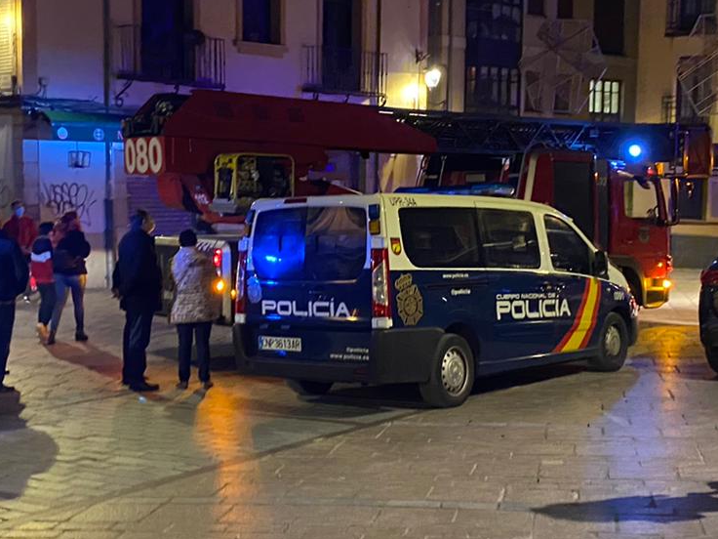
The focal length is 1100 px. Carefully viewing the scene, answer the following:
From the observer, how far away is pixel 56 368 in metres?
11.8

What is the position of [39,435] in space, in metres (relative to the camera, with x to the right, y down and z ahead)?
(-2.48, 1.28, 8.70)

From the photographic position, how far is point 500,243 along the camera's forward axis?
10.2 meters

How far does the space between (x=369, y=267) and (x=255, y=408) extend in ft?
5.54

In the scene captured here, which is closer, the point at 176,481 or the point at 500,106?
the point at 176,481

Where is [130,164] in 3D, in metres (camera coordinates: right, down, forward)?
(-2.82, -1.30, 13.72)

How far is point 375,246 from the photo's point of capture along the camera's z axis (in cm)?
915

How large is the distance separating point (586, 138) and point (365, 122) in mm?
7904

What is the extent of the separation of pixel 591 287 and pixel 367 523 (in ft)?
18.2

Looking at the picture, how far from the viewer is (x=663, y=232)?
16735mm

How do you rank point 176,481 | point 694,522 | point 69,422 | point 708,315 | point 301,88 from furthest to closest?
1. point 301,88
2. point 708,315
3. point 69,422
4. point 176,481
5. point 694,522

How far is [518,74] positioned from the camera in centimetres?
3231

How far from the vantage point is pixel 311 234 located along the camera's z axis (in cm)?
963

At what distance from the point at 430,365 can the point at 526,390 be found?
160 centimetres

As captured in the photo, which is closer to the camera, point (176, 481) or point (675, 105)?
point (176, 481)

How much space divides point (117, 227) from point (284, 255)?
1285 centimetres

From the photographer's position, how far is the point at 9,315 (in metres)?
10.3

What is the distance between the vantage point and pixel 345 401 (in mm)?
9949

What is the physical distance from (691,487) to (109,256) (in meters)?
15.8

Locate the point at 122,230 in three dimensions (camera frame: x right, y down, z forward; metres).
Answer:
(-4.61, -0.76, 21.71)

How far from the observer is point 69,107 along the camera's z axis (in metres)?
20.9

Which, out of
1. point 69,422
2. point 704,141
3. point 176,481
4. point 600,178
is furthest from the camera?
point 704,141
